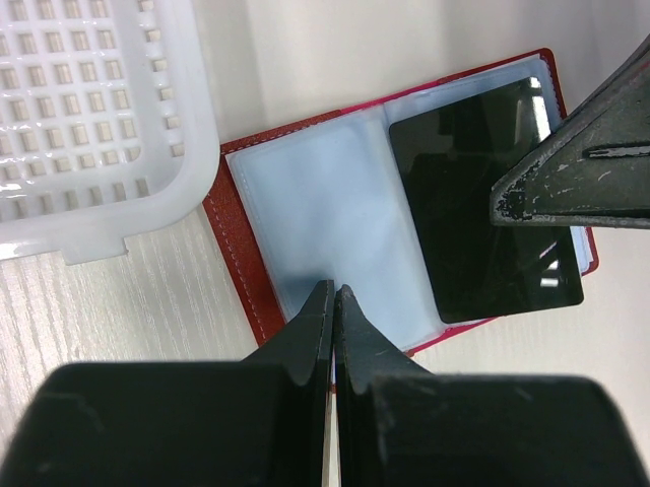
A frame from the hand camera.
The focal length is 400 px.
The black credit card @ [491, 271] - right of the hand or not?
yes
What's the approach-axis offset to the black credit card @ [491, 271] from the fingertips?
Looks like 15 mm.
